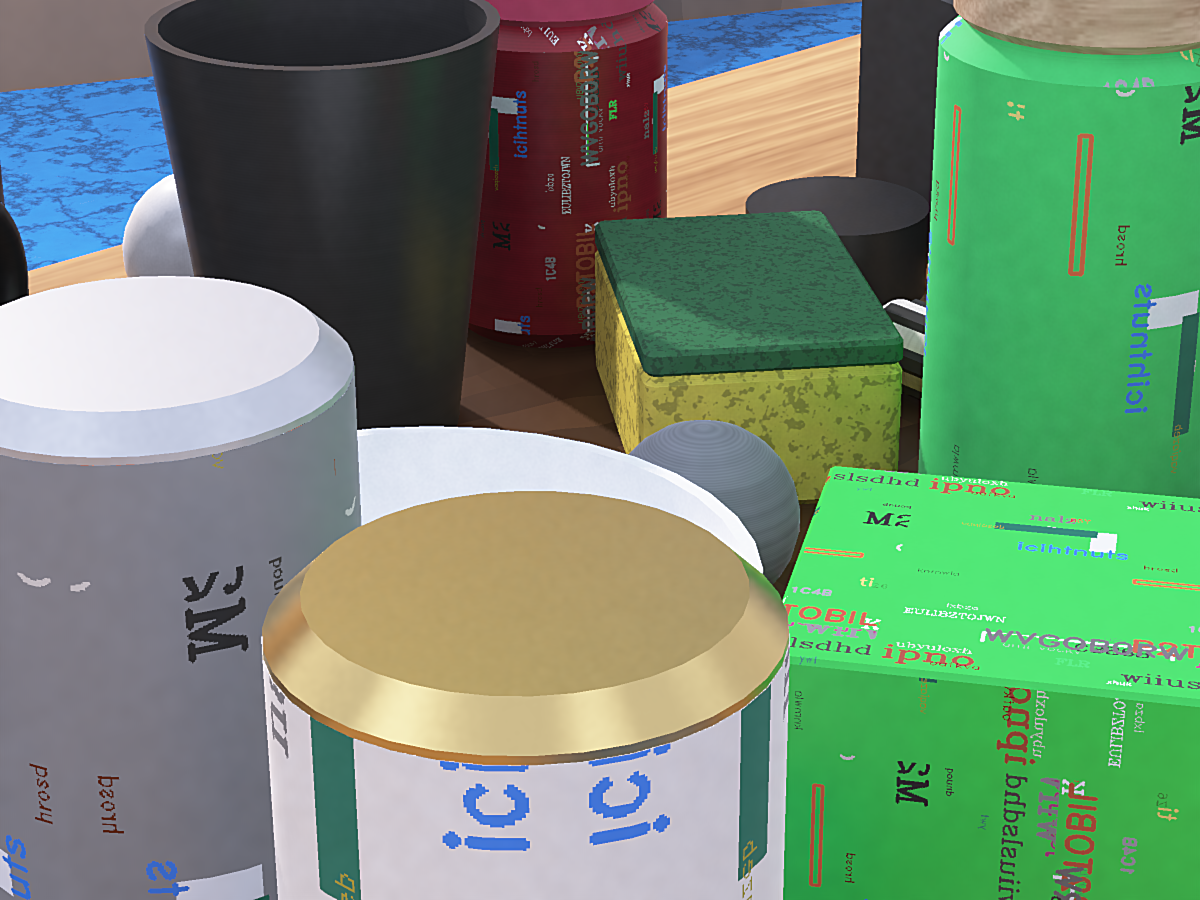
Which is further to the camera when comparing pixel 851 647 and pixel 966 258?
pixel 966 258

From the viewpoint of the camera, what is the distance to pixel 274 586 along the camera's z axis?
0.319 m

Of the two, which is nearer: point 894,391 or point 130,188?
point 894,391

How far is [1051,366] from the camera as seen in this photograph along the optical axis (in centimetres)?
52.5

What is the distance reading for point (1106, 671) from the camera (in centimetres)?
36.3

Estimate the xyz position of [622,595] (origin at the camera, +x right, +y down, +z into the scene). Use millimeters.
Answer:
(2, 14, 263)

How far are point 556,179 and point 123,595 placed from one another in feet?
1.177

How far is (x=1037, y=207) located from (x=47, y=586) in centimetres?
25.9

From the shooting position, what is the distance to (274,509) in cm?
31.5

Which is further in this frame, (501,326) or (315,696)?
(501,326)

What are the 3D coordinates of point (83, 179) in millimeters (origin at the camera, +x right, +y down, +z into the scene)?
(-692, -362, 3547)

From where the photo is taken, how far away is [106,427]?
0.305 m

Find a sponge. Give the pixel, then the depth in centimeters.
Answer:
(748, 338), 58.1 centimeters

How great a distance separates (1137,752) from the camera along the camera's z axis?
1.182 ft

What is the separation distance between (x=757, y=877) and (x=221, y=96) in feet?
1.129

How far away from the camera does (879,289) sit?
698mm

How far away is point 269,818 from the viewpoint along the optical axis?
0.330 meters

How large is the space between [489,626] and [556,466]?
265 mm
